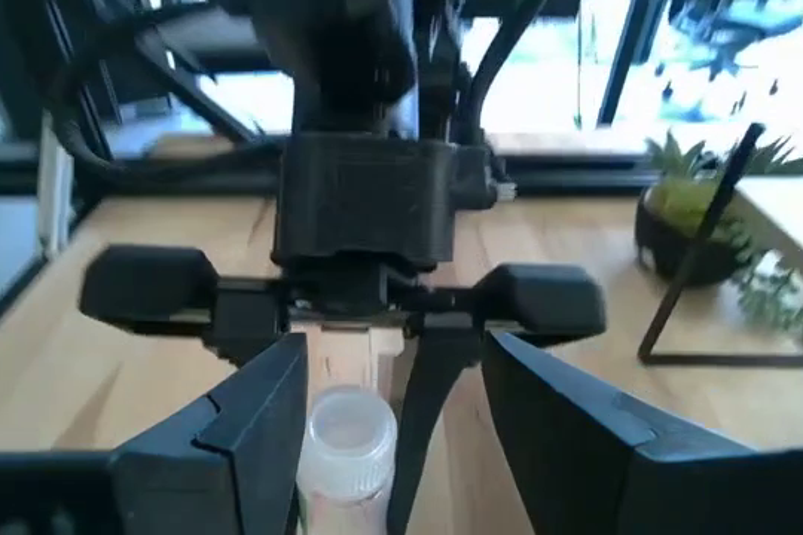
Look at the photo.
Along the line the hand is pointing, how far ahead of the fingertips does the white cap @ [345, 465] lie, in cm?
1.3 cm forward.
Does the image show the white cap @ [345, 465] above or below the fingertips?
The white cap @ [345, 465] appears below the fingertips in the image.
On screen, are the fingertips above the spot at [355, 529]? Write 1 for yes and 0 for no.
1.
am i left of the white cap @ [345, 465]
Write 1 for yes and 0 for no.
0
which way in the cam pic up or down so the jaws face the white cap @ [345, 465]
Down, in its own frame.
